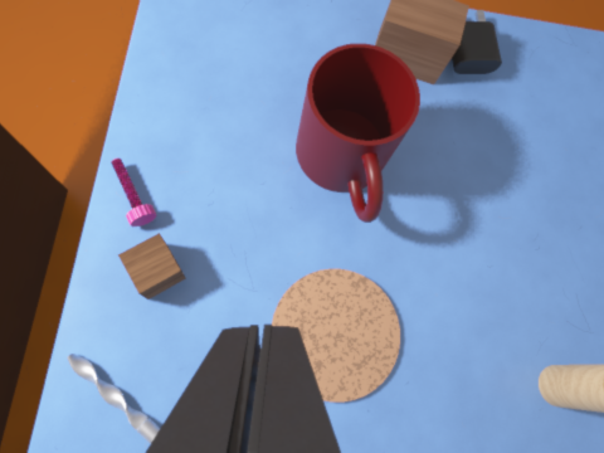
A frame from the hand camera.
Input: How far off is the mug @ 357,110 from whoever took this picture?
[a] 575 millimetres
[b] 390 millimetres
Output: b
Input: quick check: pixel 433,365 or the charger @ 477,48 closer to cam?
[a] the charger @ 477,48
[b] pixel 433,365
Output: b
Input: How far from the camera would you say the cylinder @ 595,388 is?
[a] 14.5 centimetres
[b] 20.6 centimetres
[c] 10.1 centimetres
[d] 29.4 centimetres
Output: d
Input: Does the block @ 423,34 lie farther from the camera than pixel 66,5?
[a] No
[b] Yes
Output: a
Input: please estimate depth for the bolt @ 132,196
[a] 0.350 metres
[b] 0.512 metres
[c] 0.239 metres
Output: a
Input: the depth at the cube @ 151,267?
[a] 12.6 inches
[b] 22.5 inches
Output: a
